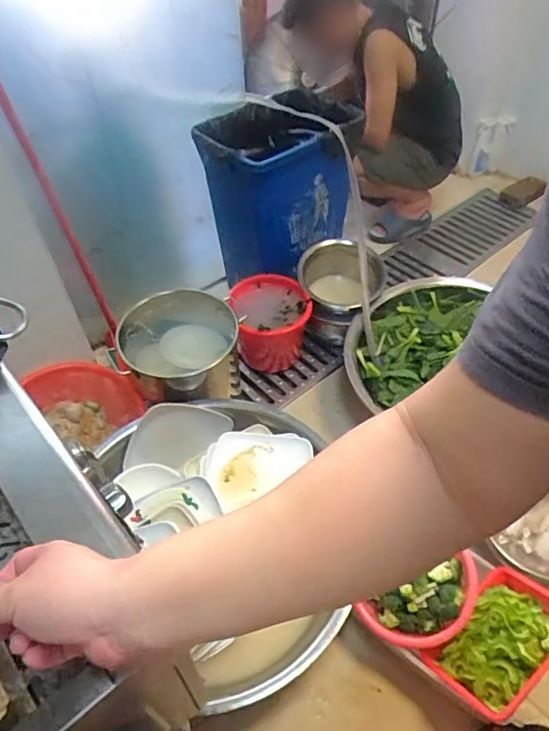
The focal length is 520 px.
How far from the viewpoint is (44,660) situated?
36.0cm

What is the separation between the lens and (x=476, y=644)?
38.94 inches

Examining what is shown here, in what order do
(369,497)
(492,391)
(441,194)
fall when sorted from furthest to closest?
(441,194)
(369,497)
(492,391)

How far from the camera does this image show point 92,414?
147.0 cm

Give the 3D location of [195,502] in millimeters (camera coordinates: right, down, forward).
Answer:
(-168, 294, 1110)

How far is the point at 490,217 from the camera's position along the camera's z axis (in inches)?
90.06

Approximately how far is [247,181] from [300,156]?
164mm

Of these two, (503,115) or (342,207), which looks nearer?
(342,207)

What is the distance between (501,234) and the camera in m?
2.183

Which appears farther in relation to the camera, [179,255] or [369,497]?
[179,255]

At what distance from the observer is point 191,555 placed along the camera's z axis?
1.061ft

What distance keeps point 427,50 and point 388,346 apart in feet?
3.838

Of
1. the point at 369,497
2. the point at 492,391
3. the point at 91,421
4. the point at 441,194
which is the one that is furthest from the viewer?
the point at 441,194

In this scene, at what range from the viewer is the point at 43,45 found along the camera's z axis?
1.019 m

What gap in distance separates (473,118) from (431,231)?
0.557 m

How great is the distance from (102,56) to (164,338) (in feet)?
2.149

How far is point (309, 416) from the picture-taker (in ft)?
5.030

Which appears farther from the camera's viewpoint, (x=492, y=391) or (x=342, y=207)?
(x=342, y=207)

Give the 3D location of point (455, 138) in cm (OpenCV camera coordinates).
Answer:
(77.5, -97.1, 222.4)

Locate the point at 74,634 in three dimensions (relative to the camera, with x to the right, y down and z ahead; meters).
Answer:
(-0.123, 0.166, 0.319)

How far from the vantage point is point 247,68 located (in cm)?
203.6

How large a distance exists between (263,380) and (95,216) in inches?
26.82

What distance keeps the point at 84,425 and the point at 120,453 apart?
21.8 cm
